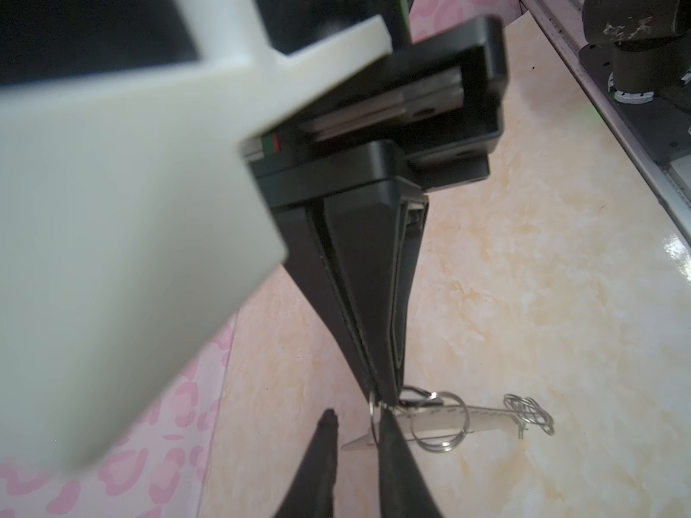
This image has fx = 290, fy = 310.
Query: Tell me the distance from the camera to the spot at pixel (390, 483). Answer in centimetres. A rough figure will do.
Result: About 6 cm.
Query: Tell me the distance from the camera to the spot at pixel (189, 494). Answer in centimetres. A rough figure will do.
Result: About 53 cm.
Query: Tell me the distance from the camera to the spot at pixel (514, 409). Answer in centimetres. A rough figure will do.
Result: About 28 cm.
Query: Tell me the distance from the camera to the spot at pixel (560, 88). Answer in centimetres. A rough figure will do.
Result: About 39 cm.
